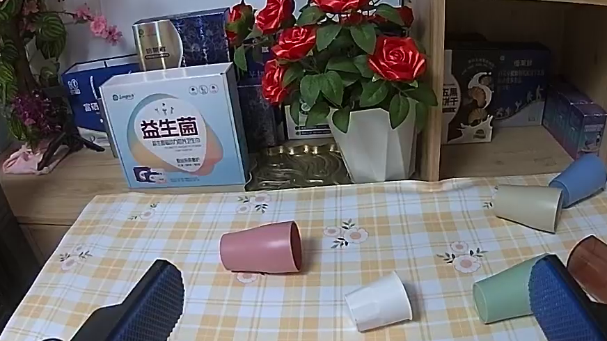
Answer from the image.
The way the white cup at pixel x=377, y=301 must go, vertically in the frame, to land at the pink cup at pixel x=262, y=246 is up.
For the beige cup at pixel x=527, y=207 to get to the pink cup at pixel x=262, y=246, it must be dragged across the image to the left.
Which way the pink cup at pixel x=262, y=246 moves to reach the green cup at pixel x=502, y=290, left or right in the image: right.
the on-screen vertical direction for getting the blue cup at pixel x=579, y=179 to the pink cup at pixel x=262, y=246 is down
